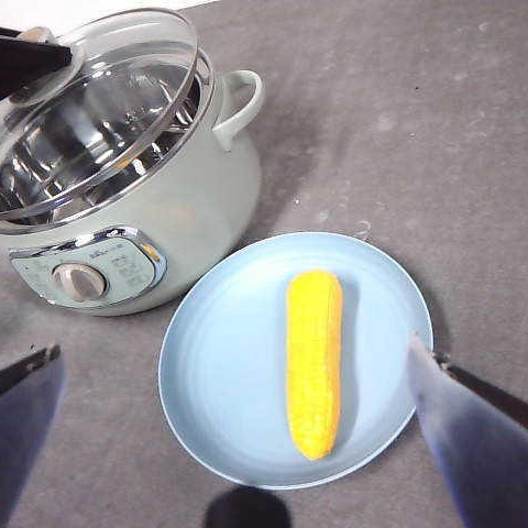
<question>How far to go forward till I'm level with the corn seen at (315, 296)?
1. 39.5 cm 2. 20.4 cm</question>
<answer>2</answer>
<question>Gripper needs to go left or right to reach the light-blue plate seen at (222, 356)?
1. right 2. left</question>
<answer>2</answer>
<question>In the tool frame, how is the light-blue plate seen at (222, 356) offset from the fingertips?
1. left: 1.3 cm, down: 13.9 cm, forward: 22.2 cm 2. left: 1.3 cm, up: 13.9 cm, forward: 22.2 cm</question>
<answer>1</answer>
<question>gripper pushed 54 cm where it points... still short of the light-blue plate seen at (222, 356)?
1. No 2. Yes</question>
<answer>1</answer>
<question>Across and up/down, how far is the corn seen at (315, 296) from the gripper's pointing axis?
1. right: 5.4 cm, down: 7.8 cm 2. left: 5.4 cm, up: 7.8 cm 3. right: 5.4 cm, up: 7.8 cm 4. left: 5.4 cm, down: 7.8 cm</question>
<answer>1</answer>
